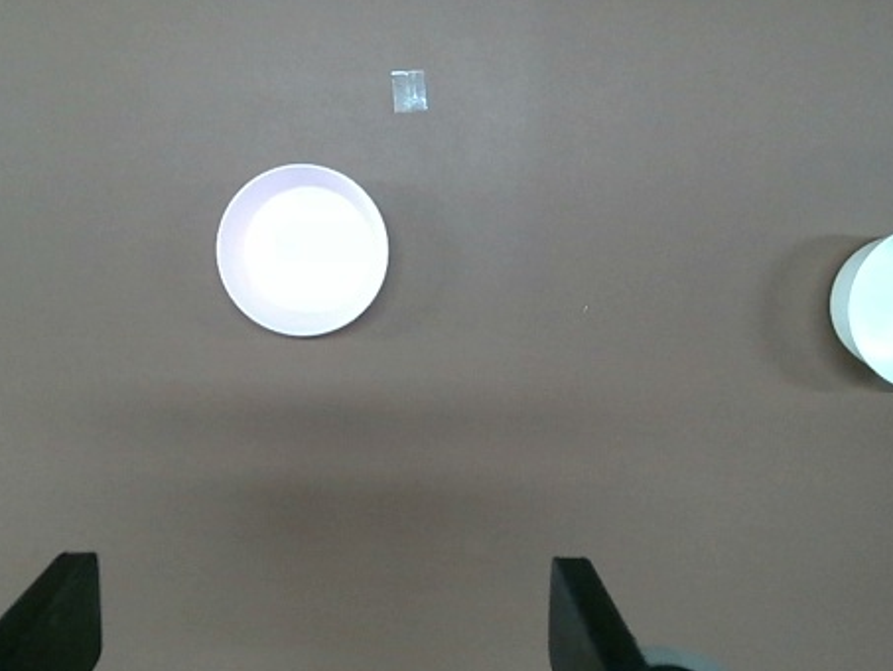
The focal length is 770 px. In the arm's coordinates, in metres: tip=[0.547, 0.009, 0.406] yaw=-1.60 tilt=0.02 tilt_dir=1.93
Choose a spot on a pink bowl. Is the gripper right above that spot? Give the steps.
Pink bowl: pixel (302, 249)
Going straight down, the gripper lands at: (372, 314)
Gap right in the picture ≈ -0.050 m
Gap up in the picture ≈ 0.050 m
Picture right, in the arm's axes = (cos(yaw), sin(yaw)) = (cos(-1.60), sin(-1.60)) = (-0.029, -1.000)
Picture up, in the arm's axes = (-sin(yaw), cos(yaw)) = (1.000, -0.029)
Move = gap right * picture right + gap up * picture up = -0.050 * (-0.029, -1.000) + 0.050 * (1.000, -0.029) = (0.051, 0.049) m
Goal = tip + move = (0.547, 0.009) + (0.051, 0.049) = (0.598, 0.058) m
Length of the move = sqrt(0.051^2 + 0.049^2) = 0.071 m
Lined up (within 0.02 m)? 0.071 >= 0.02, so no
